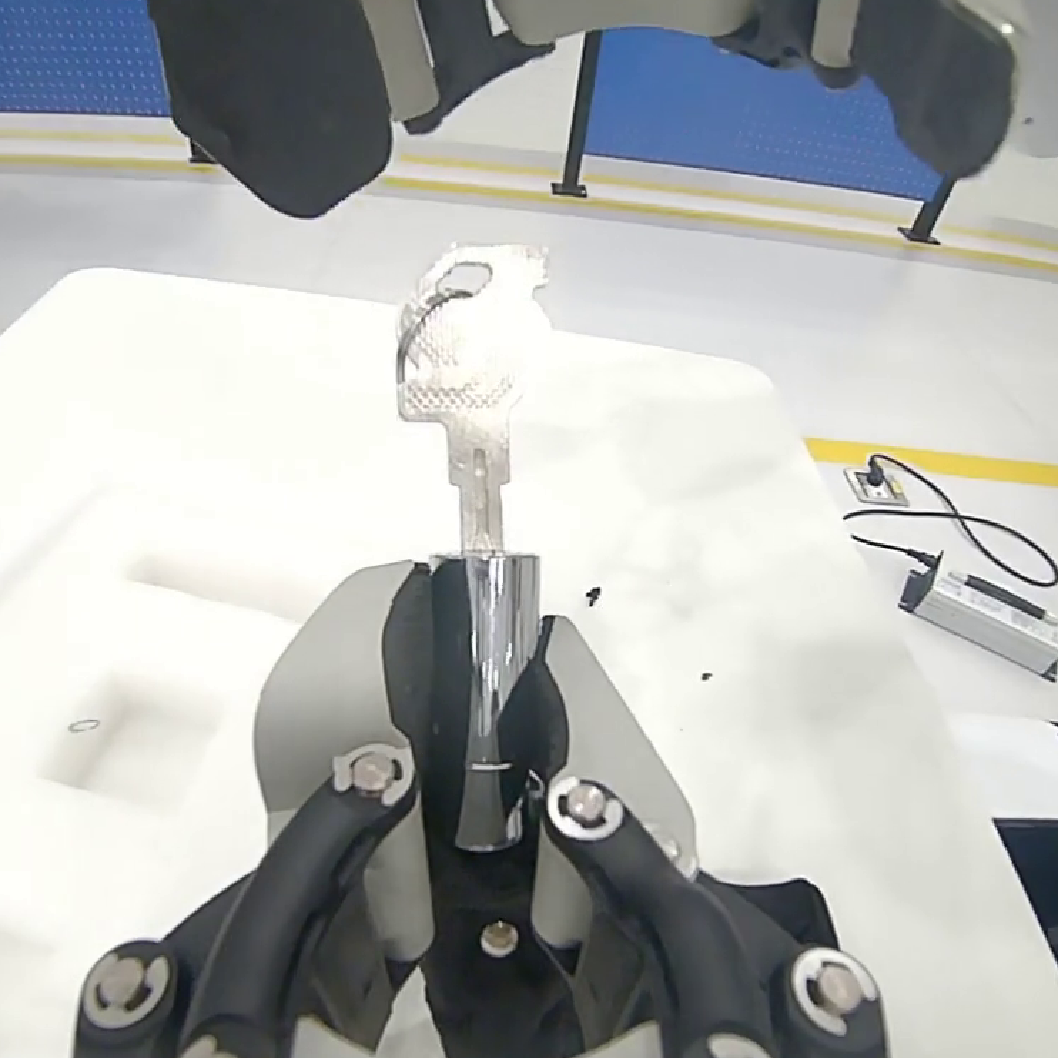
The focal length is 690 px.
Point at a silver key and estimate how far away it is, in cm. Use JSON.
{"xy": [469, 345], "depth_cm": 10.7}
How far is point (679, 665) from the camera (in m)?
0.349
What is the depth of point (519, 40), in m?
0.145
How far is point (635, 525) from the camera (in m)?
0.423
